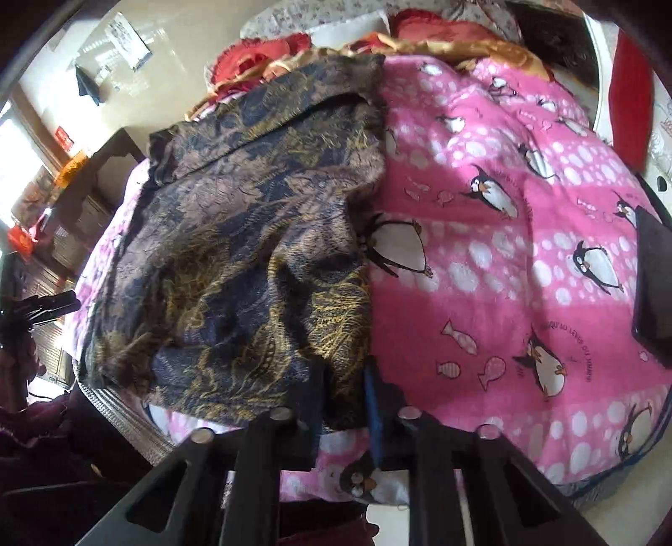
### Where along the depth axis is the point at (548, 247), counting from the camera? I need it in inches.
Roughly 6.0 inches.

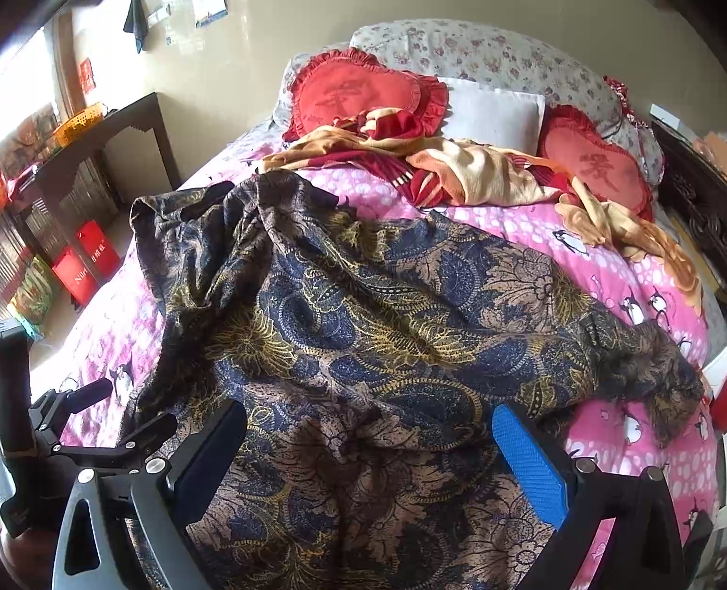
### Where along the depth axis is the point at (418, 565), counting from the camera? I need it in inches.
Roughly 5.6 inches.

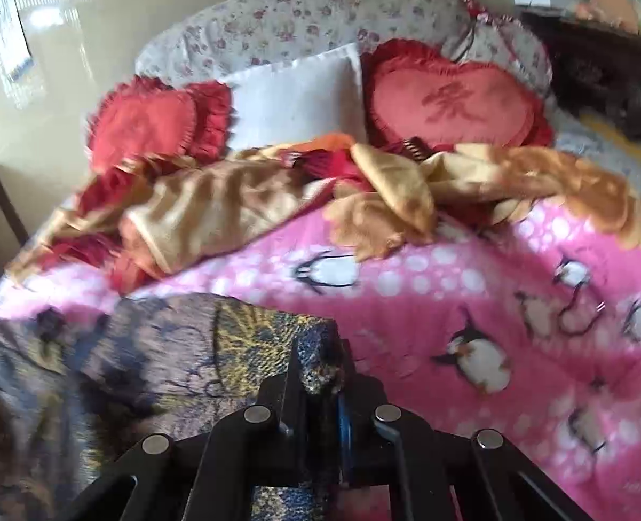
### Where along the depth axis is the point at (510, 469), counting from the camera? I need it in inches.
Roughly 2.1 inches.

